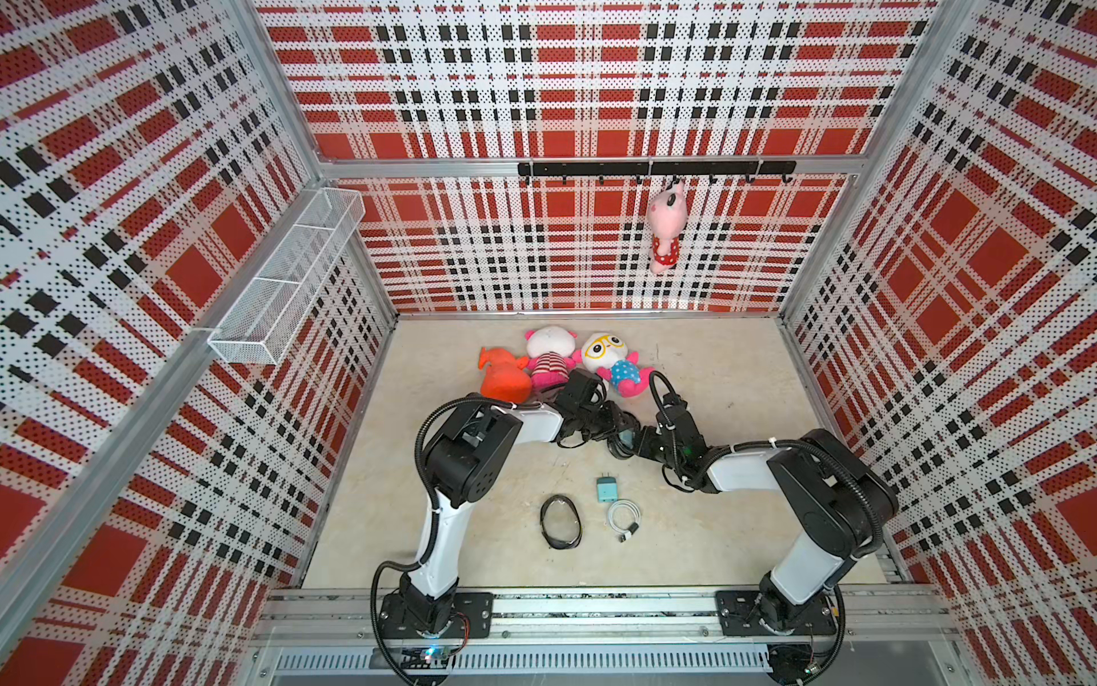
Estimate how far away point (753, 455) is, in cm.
59.6
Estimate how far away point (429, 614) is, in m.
0.64
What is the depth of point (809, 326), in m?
1.18
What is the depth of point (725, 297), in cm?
125.1
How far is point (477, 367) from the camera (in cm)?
111.3
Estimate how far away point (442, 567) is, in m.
0.62
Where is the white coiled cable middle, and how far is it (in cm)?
(625, 534), 82.8 cm
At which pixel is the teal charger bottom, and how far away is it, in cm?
(607, 488), 88.2 cm
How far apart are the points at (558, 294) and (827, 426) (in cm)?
79.6
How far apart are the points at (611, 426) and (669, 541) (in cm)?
25.6
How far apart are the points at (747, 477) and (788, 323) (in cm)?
82.1
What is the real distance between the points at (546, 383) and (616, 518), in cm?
34.0
